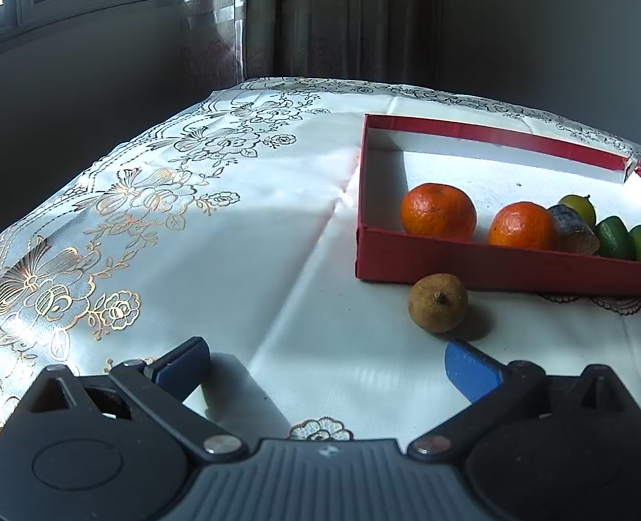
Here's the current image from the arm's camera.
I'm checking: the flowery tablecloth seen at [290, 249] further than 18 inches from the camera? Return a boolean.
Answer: false
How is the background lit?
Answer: The background is dim and dark compared with the bright tablecloth.
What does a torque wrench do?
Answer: It tightens bolts or nuts to a specific, measured torque.
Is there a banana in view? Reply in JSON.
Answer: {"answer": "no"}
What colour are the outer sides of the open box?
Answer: Dark red
